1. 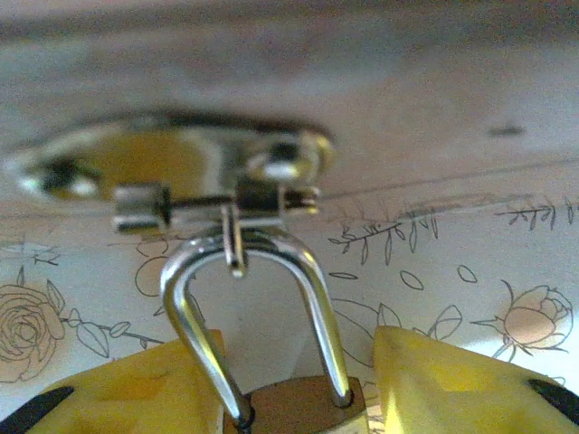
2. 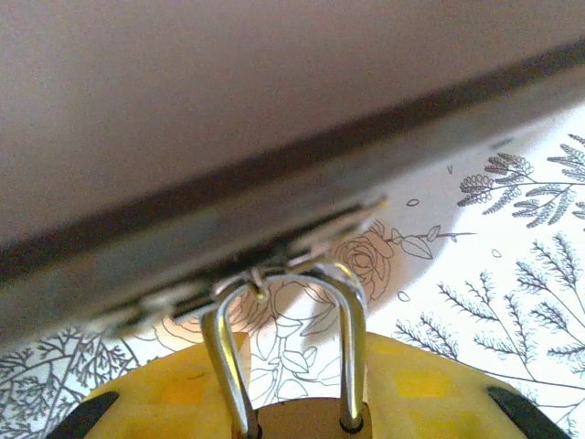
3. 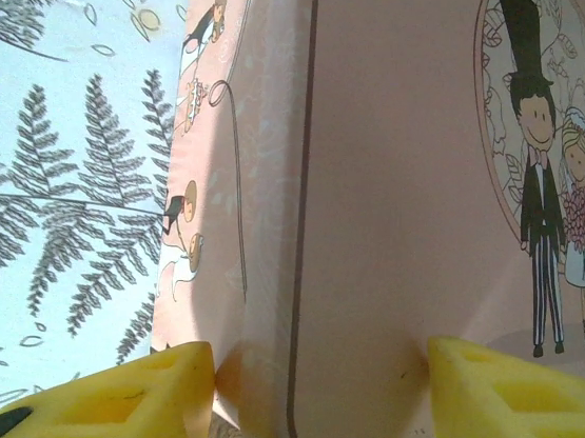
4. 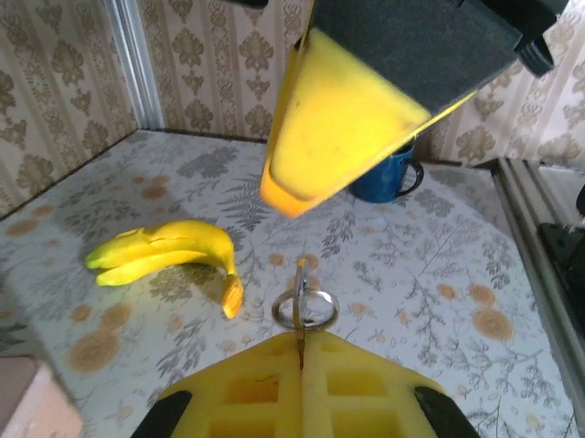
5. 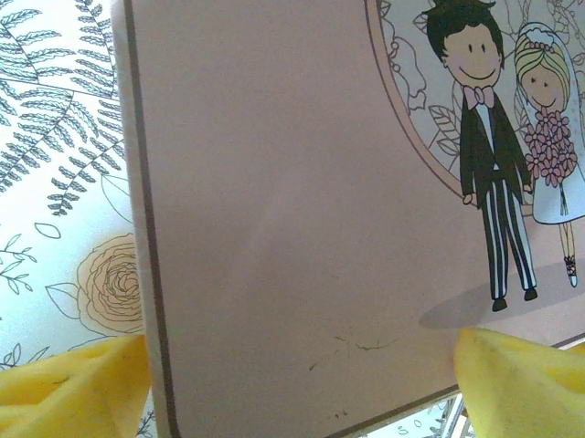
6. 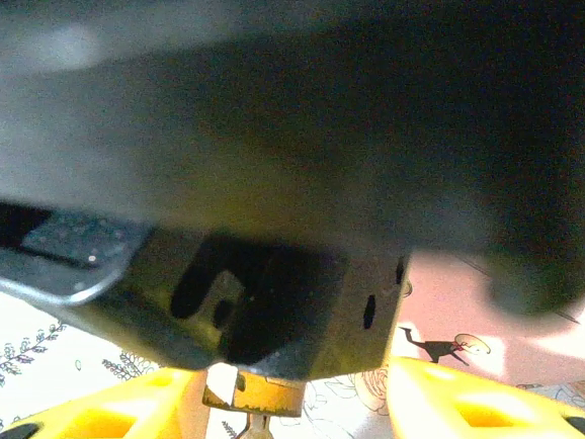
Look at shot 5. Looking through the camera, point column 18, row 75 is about 13.2 centimetres away.
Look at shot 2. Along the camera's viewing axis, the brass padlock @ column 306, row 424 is 7.8 centimetres out.
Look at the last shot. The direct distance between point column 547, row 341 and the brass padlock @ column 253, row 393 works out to 11.9 centimetres.
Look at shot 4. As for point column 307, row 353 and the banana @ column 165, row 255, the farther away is the banana @ column 165, row 255.
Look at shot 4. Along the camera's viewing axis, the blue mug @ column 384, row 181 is 51.0 centimetres out.
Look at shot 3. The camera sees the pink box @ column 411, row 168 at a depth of 9.8 centimetres.
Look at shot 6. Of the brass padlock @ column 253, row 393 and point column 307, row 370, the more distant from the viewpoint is the brass padlock @ column 253, row 393.
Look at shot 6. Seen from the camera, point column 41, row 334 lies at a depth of 11.4 centimetres.
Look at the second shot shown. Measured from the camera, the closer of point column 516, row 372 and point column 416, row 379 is point column 416, row 379.
